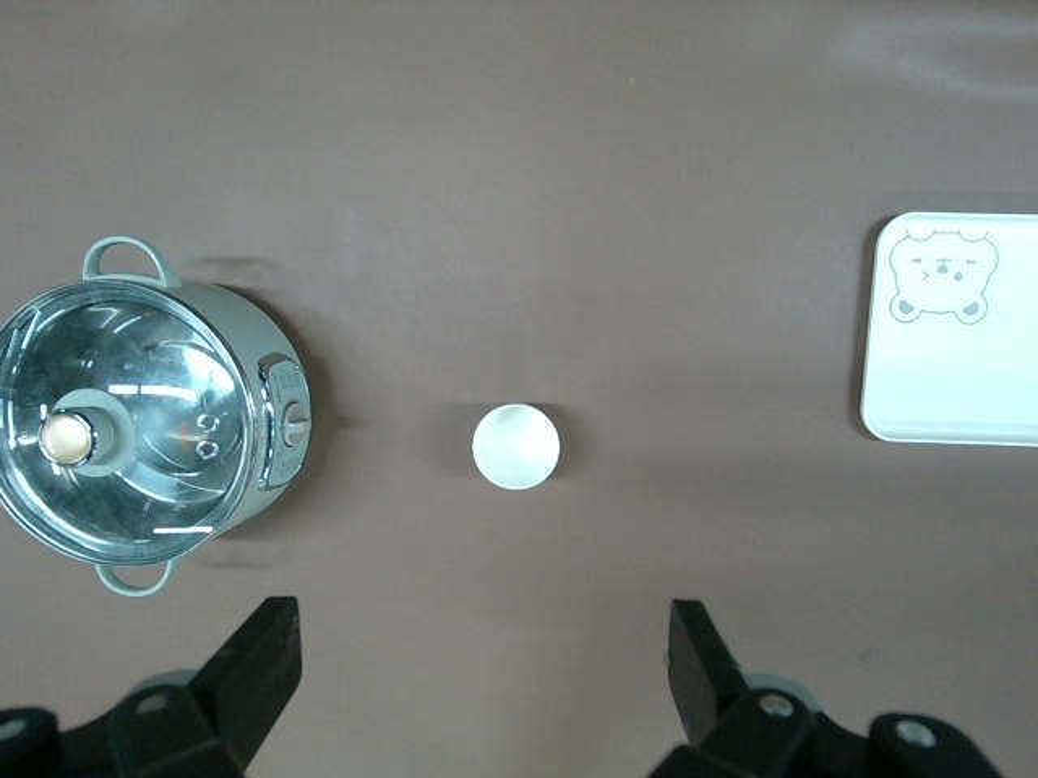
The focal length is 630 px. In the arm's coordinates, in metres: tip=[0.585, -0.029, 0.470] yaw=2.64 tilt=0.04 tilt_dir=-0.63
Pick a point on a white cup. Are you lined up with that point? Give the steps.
White cup: at (516, 438)
Going straight down, the gripper lands at: (531, 428)
Gap right in the image ~ -0.014 m
Gap up in the image ~ -0.009 m
Image right, in the arm's axes = (cos(yaw), sin(yaw)) = (cos(2.64), sin(2.64)) = (-0.877, 0.481)
Image up, in the arm's axes = (-sin(yaw), cos(yaw)) = (-0.481, -0.877)
Move = gap right * image right + gap up * image up = -0.014 * (-0.877, 0.481) + (-0.009) * (-0.481, -0.877) = (0.017, 0.001) m
Goal = tip + move = (0.585, -0.029) + (0.017, 0.001) = (0.602, -0.028) m
Distance to move = sqrt(0.017**2 + 0.001**2) = 0.017 m
Lined up (within 0.02 m)? 0.017 < 0.02, so yes
